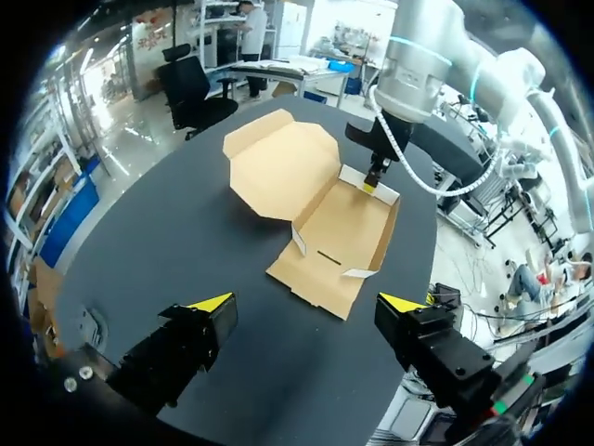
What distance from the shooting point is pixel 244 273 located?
285 millimetres

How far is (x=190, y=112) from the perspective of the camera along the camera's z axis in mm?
1201

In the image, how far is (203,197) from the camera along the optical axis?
35.2 centimetres

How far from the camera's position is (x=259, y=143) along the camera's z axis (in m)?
0.309

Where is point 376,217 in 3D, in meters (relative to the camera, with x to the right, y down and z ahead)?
(0.146, -0.025, 0.386)

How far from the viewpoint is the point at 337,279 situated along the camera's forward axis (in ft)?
0.992

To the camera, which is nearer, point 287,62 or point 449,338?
point 449,338

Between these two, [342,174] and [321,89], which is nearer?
[342,174]

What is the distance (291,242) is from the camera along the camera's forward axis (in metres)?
0.326

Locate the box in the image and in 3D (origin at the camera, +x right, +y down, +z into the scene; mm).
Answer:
[339, 229], at (62, -1, 357)

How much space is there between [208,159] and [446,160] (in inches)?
50.06

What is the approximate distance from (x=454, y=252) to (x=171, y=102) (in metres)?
2.605

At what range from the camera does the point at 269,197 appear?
28.8cm

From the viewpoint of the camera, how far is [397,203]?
1.212 ft

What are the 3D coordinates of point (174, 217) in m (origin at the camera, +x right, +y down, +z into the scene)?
(-0.254, -0.023, 0.316)

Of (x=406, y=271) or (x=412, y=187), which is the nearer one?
(x=406, y=271)

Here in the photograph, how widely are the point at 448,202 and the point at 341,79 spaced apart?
2.791 metres

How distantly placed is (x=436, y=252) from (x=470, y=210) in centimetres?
51.8
